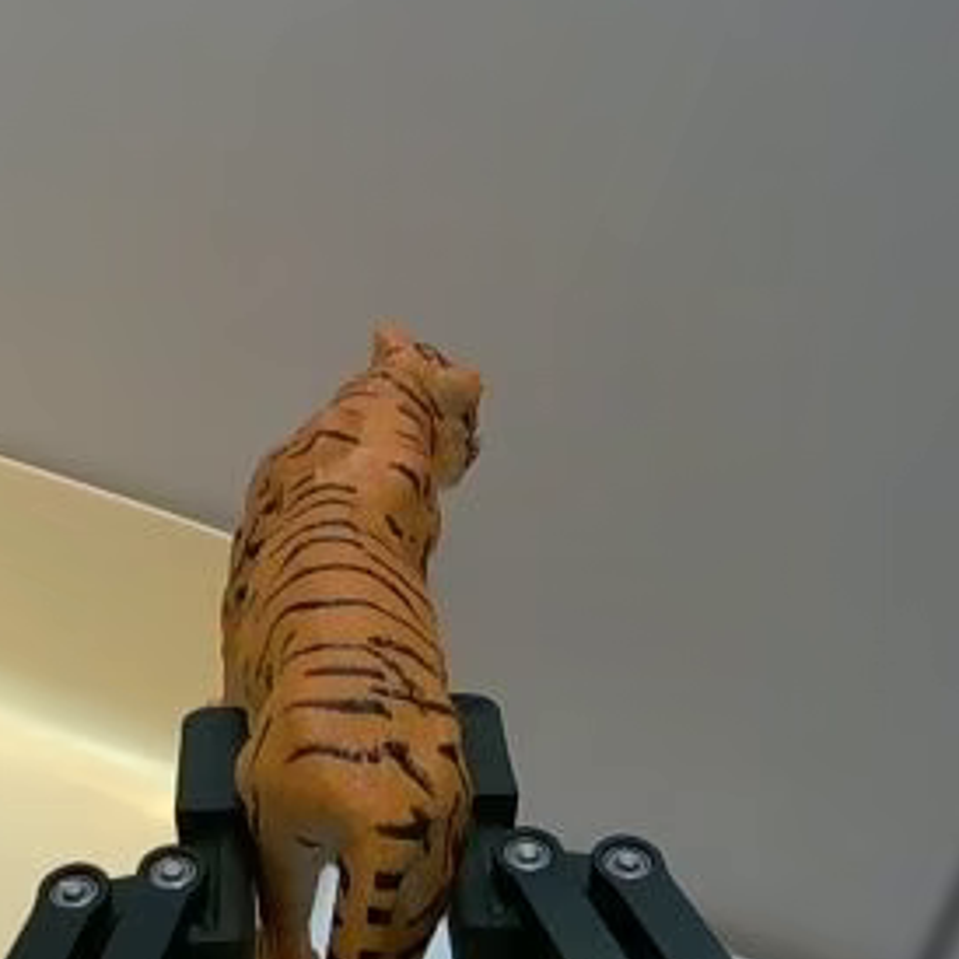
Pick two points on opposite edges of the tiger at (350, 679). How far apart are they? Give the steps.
Physical size ≈ 2.8 cm
Opposite edges: (223, 676), (450, 683)
Apparent size = √((450 - 223)² + (683 - 676)²) = 227 px
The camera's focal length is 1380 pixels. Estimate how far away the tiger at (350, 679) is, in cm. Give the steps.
Distance from the camera = focal length · physical size / apparent size = 1380 · 2.8 / 227 = 17.0 cm
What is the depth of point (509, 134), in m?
0.339
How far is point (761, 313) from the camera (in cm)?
33.4
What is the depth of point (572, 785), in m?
0.399
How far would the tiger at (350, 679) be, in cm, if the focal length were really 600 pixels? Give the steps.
Distance from the camera = focal length · physical size / apparent size = 600 · 2.8 / 227 = 7.4 cm
